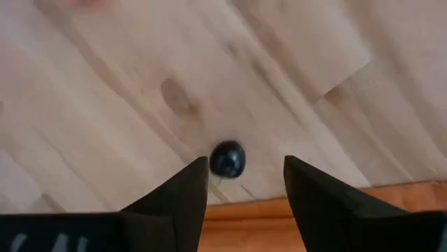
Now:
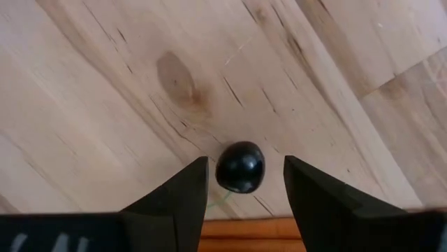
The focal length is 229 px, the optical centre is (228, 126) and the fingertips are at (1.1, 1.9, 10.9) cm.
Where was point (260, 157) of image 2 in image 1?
[241, 151]
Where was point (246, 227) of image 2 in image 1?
[236, 210]
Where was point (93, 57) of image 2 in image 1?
[115, 85]
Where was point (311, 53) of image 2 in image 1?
[273, 74]
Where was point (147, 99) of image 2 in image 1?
[155, 113]
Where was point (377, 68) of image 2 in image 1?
[321, 82]
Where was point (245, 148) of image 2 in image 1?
[229, 145]
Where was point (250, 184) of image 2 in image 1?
[235, 174]
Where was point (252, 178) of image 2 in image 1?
[236, 168]
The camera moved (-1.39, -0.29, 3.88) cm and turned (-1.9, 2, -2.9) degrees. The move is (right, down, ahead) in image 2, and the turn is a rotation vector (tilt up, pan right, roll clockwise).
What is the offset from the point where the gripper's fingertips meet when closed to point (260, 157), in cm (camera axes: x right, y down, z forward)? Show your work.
Match in image 1: (241, 151)
Lens distortion: small
With the camera's turn undone = (241, 151) rotated by (1.9, -2, 2.9) degrees = (232, 144)
Parallax in x = 232 - 260 = -28 px
Pixels from centre = 232 - 228 = 4 px
Depth = (focal length × move right - pixels from centre × move ahead) / parallax = (229 × (-1.39) - 4 × 3.88) / (-28) = (-318.31 - 15.52) / (-28) = -333.83 / (-28) = 11.9 cm
Right of the camera = (x - centre x) × depth / focal length = (260 - 228) × 11.9 / 229 = 1.7 cm
Down from the camera = (y - centre y) × depth / focal length = (157 - 126) × 11.9 / 229 = 1.6 cm
Offset = (right, down, depth) - fingertips = (1.7, 1.6, 11.9) - (1.1, 1.9, 10.9) = (0.6, -0.3, 1.0) cm
Between the fingers? maybe
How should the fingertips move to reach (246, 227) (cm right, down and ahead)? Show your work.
Match in image 1: (236, 210)
Lens distortion: small
With the camera's turn undone = (236, 210) rotated by (1.9, -2, 2.9) degrees = (224, 202)
Parallax in y = 202 - 227 = -25 px
Pixels from centre = 202 - 126 = 76 px
Depth = (focal length × move down - pixels from centre × move ahead) / parallax = (229 × (-0.29) - 76 × 3.88) / (-25) = (-66.41 - 294.88) / (-25) = -361.29 / (-25) = 14.5 cm
Right of the camera = (x - centre x) × depth / focal length = (246 - 228) × 14.5 / 229 = 1.1 cm
Down from the camera = (y - centre y) × depth / focal length = (227 - 126) × 14.5 / 229 = 6.4 cm
Offset = (right, down, depth) - fingertips = (1.1, 6.4, 14.5) - (1.1, 1.9, 10.9) = (0.0, 4.5, 3.6) cm
Between the fingers? no
